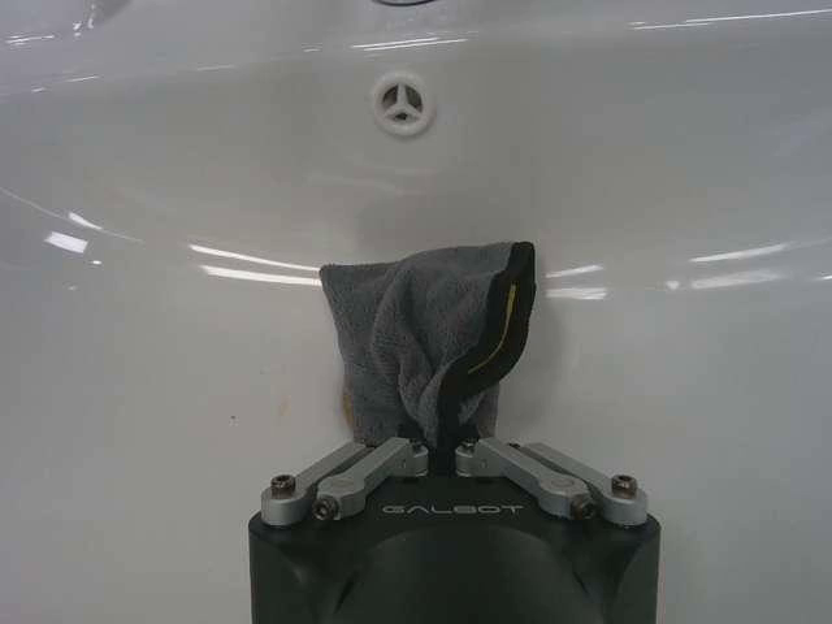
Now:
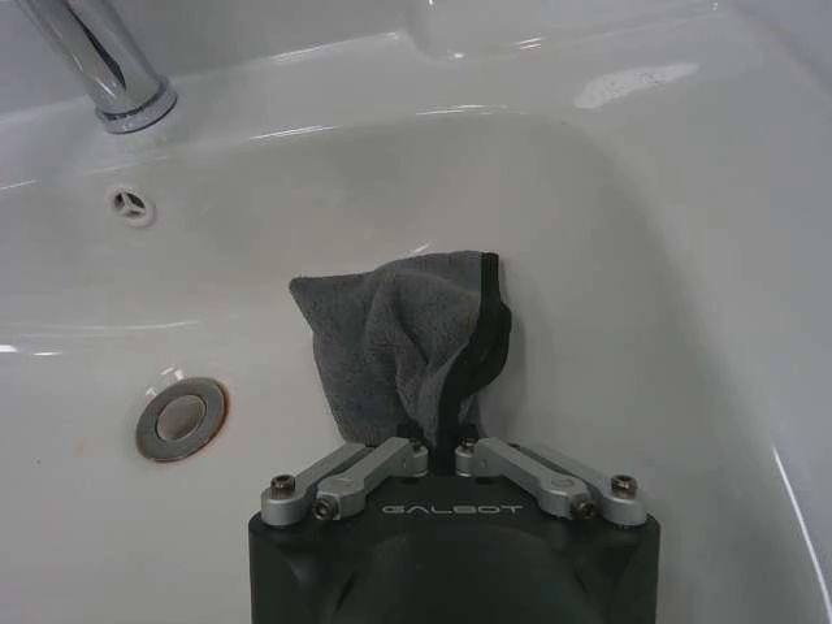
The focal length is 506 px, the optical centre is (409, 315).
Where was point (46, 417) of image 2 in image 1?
[240, 361]
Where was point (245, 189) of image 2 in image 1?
[596, 99]
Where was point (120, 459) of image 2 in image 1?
[336, 434]
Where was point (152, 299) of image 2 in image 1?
[393, 234]
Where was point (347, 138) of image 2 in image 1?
[801, 37]
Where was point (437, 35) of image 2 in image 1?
out of view
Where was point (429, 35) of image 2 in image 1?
out of view
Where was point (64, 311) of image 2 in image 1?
[275, 232]
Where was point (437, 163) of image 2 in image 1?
out of view
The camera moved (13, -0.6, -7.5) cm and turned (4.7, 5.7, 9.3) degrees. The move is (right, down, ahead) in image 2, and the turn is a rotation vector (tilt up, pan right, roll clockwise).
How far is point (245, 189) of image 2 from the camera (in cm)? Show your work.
In image 1: (596, 99)
Lens distortion: small
With the camera's turn undone = (596, 99) rotated by (-4.7, -5.7, -9.3) degrees = (504, 130)
Disparity in x = 504 - 245 = 259 px
Pixels from centre = 504 - 409 = 95 px
Depth = (focal length * move right - pixels from centre * move ahead) / disparity = (506 * 13 - 95 * (-7.5)) / 259 = (6578 - (-712.5)) / 259 = 7290.5 / 259 = 28.1 cm
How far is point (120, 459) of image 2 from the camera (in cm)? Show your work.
In image 1: (336, 434)
Lens distortion: small
With the camera's turn undone = (336, 434) rotated by (-4.7, -5.7, -9.3) degrees = (306, 496)
Disparity in x = 306 - 120 = 186 px
Pixels from centre = 306 - 409 = -103 px
Depth = (focal length * move right - pixels from centre * move ahead) / disparity = (506 * 13 - (-103) * (-7.5)) / 186 = (6578 - 772.5) / 186 = 5805.5 / 186 = 31.2 cm
